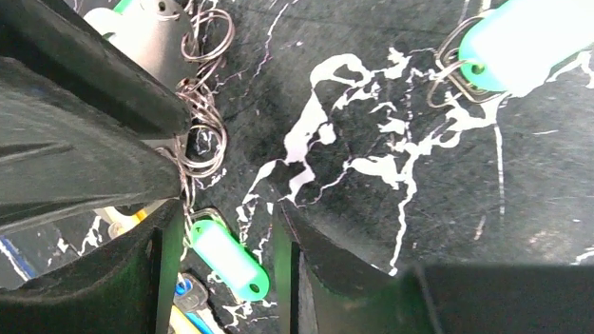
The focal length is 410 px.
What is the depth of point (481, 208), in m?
0.140
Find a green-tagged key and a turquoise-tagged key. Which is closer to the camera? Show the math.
Green-tagged key: at (221, 252), depth ≈ 20.3 cm
Turquoise-tagged key: at (572, 8), depth ≈ 10.9 cm
Depths: 10.9 < 20.3
Answer: turquoise-tagged key
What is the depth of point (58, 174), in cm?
11.5
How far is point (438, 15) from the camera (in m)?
0.129
